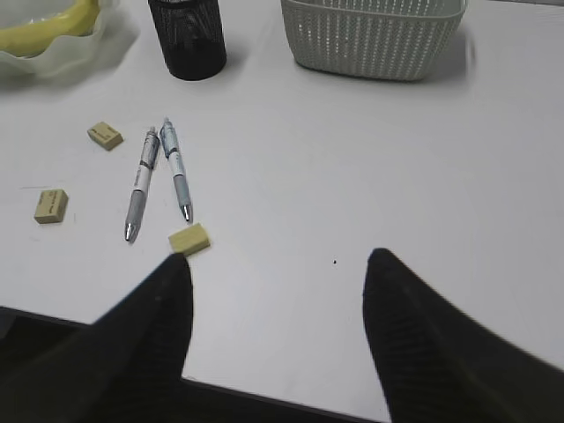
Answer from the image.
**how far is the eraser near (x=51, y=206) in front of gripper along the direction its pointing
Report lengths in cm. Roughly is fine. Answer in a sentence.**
The gripper's remaining advance to be level with the eraser near (x=51, y=206) is 26 cm.

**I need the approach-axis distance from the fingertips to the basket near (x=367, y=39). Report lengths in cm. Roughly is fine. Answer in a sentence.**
The along-axis distance from the fingertips to the basket near (x=367, y=39) works out to 38 cm.

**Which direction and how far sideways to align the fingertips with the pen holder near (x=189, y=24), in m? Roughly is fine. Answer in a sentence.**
The lateral shift required before the jaws line up with the pen holder near (x=189, y=24) is 0.09 m left.

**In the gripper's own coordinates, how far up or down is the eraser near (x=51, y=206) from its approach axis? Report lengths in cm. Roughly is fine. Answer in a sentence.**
For the arm to point straight at the eraser near (x=51, y=206), its up/down shift in the gripper's frame is 10 cm down.

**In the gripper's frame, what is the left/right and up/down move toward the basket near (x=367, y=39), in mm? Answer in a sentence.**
In gripper coordinates, pointing the fingers straight at the basket near (x=367, y=39) calls for a shift of 99 mm right and 34 mm up.

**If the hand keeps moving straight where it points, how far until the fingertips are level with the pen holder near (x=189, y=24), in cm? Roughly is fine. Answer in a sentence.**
Looking down the gripper's axis, the fingertips are behind the pen holder near (x=189, y=24) by 40 cm.

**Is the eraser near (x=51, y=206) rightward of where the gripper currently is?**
No

